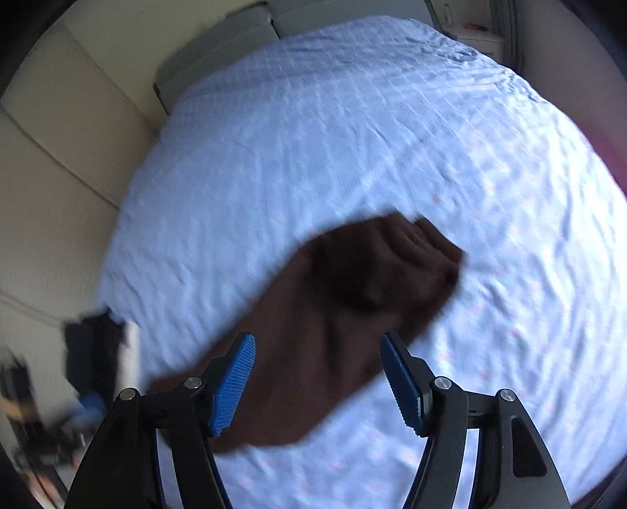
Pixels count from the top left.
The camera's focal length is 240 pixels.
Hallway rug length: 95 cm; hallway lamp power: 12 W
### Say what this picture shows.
An open black gripper with blue pads is above a bed with a dark brown cloth lying on it.

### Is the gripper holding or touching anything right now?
No, the gripper's jaws are open and nothing is held between them.

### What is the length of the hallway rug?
The hallway rug is 95 cm long.

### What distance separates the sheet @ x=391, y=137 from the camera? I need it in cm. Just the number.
41.0

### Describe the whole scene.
A bed with a light blue patterned cover fills most of the view, with a grey headboard at the far end and a crumpled dark brown cloth lying on top. The two jaws of a black gripper reach in from the bottom, and some blurry dark items are at the lower left. A pale panelled surface runs along the left side, and a small white nightstand is partly visible near the headboard.

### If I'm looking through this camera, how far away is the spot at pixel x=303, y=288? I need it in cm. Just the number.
32.8

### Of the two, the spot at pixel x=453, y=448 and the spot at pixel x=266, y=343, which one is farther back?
spot at pixel x=266, y=343

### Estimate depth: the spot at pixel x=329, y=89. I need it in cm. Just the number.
55.5

